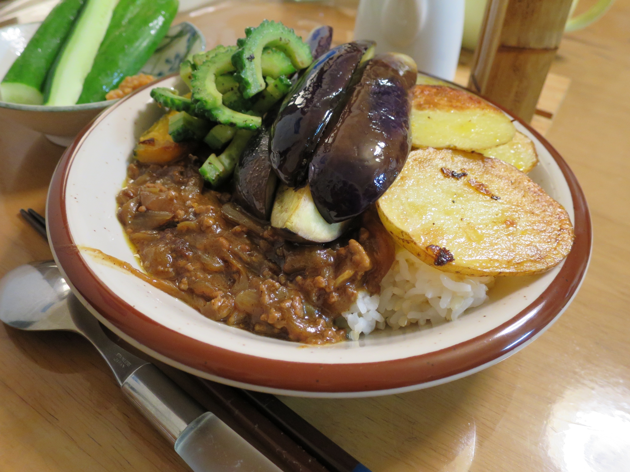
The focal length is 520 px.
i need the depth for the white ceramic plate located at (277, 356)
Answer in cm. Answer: 18.0
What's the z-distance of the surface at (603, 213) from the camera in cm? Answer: 32.3
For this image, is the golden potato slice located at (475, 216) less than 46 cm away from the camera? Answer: yep
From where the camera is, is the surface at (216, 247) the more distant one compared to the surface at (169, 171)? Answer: nope
